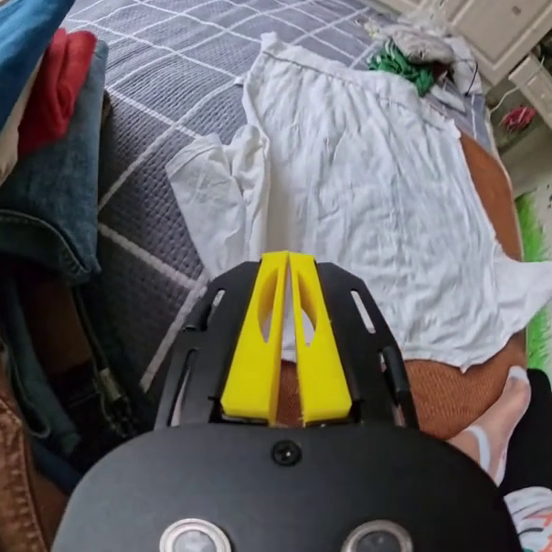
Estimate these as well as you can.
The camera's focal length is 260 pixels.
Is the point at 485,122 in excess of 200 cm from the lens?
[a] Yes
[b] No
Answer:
b
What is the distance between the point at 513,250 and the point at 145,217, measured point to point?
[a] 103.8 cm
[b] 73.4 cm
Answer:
a
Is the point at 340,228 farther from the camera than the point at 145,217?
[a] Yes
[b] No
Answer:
a
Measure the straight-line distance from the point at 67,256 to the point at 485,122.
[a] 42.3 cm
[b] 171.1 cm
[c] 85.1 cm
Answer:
b
